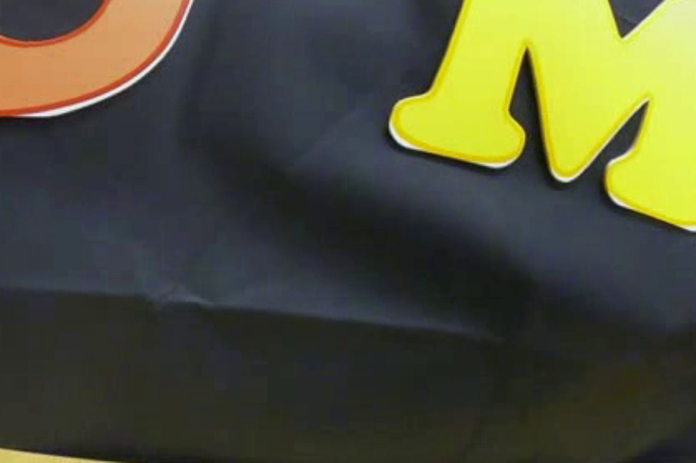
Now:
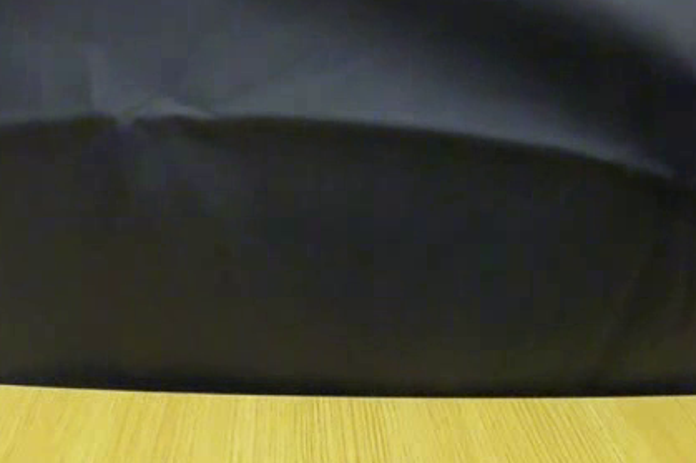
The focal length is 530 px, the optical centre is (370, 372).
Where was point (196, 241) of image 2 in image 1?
[199, 377]
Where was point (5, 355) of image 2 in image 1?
[55, 435]
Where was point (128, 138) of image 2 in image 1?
[161, 312]
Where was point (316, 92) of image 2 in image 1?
[280, 294]
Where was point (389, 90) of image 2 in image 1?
[324, 294]
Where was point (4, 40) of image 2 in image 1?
[74, 226]
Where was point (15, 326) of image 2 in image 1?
[67, 416]
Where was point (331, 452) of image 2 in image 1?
out of view
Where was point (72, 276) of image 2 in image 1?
[114, 390]
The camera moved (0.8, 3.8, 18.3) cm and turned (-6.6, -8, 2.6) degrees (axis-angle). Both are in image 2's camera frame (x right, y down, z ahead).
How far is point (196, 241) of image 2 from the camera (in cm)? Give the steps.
Match in image 1: (199, 377)
Lens distortion: too large to triangulate
Estimated depth ~ 26.0 cm
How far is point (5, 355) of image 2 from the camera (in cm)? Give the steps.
Match in image 1: (55, 435)
Lens distortion: too large to triangulate
Estimated depth ~ 28.1 cm
